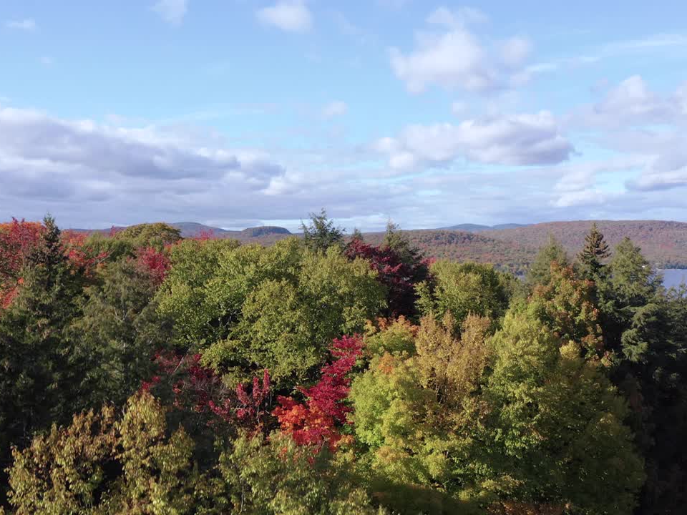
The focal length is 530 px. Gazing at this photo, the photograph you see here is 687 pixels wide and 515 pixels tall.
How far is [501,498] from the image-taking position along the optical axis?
23.5 m

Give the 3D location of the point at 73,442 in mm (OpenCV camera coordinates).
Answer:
(-7098, 4864, 13604)

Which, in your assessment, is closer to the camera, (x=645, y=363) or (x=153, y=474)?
(x=153, y=474)

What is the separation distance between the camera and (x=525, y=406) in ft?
84.3

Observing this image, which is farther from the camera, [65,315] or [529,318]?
[529,318]

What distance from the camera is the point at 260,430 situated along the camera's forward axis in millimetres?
25745

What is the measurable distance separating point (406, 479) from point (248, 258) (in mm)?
21976

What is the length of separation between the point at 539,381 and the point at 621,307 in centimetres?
1554

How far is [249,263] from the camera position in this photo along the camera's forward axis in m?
37.9

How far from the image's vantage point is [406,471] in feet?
68.2

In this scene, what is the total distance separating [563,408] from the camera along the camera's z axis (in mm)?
26975

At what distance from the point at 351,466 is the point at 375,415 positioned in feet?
20.6

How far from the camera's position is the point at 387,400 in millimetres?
24424

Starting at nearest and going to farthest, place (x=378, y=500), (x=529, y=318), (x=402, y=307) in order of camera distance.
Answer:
(x=378, y=500) → (x=529, y=318) → (x=402, y=307)

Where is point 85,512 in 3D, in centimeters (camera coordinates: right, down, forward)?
(-647, 640, 1299)

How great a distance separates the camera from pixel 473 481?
23.2 metres

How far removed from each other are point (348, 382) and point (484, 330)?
34.4ft

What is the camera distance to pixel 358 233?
2170 inches

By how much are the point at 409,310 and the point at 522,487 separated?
25.5 meters

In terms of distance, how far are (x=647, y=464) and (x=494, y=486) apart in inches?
691

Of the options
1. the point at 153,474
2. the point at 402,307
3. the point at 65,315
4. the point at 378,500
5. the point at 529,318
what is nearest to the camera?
the point at 153,474

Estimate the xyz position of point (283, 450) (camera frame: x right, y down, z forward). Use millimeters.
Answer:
(-1696, 5373, 14787)
